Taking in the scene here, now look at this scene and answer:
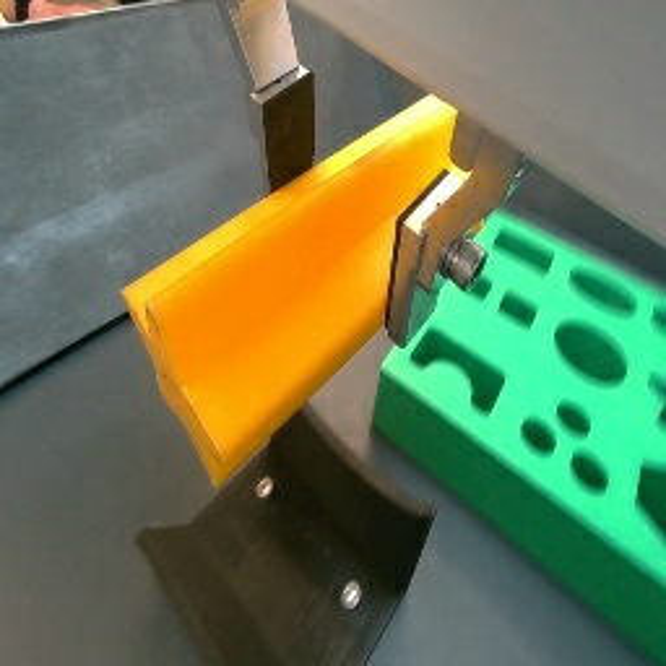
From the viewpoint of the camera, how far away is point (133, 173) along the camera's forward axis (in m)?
0.383

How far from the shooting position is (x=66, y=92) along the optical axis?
1.187ft

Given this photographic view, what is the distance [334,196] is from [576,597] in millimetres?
253

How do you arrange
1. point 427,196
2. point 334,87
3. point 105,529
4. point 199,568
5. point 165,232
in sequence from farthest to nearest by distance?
point 334,87, point 165,232, point 105,529, point 199,568, point 427,196

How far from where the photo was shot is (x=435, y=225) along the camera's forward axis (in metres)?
0.102

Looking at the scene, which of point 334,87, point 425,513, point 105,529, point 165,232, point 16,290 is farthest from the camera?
point 334,87

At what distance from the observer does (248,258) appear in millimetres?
119

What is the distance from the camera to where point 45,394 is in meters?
0.315

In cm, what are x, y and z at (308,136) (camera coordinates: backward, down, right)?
(-14.1, -5.1, -0.6)

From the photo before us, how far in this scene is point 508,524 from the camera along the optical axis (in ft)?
0.881

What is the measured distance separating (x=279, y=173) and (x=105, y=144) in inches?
12.29

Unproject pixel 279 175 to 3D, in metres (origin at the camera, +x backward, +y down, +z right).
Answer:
(-0.141, -0.041, -0.016)

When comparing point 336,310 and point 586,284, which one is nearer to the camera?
point 336,310

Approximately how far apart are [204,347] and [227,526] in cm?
17.3

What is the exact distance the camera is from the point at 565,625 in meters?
0.246

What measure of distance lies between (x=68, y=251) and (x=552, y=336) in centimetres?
40.4

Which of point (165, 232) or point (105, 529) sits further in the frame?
point (165, 232)

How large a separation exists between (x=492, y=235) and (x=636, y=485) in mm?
211

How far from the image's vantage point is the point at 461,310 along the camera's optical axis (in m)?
0.329

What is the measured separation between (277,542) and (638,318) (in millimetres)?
325

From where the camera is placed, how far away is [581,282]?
1.246 ft

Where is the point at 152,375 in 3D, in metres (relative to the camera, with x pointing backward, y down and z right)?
(-0.333, 0.027, -0.142)
